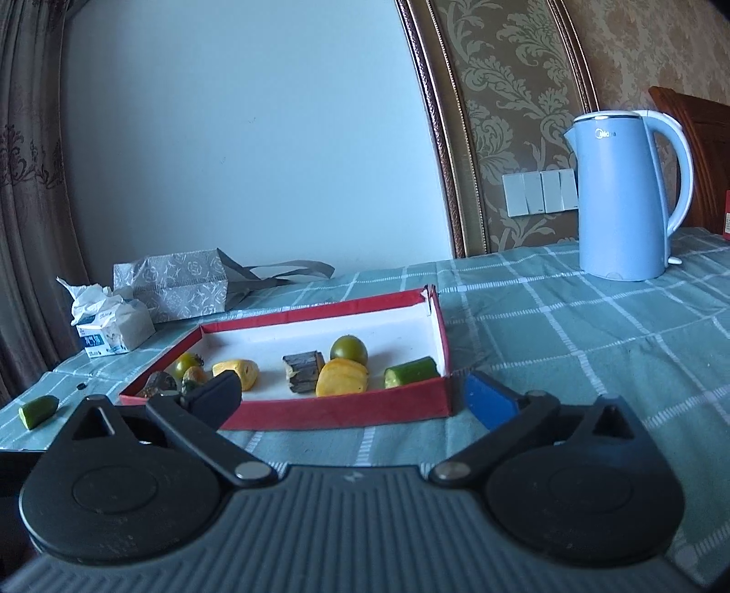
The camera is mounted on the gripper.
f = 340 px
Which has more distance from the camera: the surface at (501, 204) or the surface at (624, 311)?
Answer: The surface at (501, 204).
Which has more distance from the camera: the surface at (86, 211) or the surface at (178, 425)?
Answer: The surface at (86, 211).
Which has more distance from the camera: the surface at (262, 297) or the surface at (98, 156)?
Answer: The surface at (98, 156).
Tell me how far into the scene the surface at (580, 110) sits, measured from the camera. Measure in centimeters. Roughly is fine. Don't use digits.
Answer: Fifty-five centimetres.
